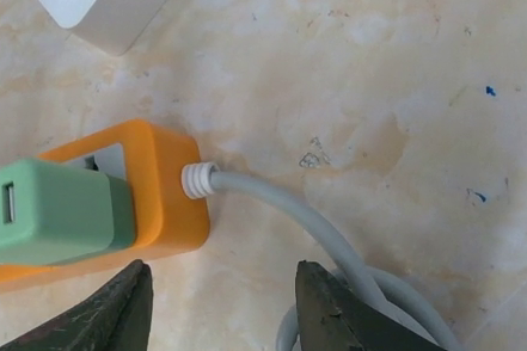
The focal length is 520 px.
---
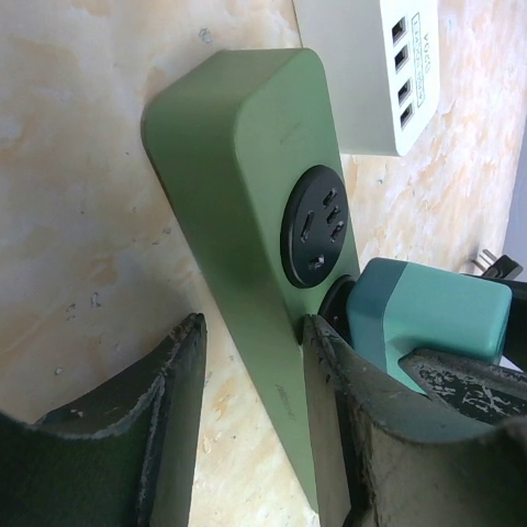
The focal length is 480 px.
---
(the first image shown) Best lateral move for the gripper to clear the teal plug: right.
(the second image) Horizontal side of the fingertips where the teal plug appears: right
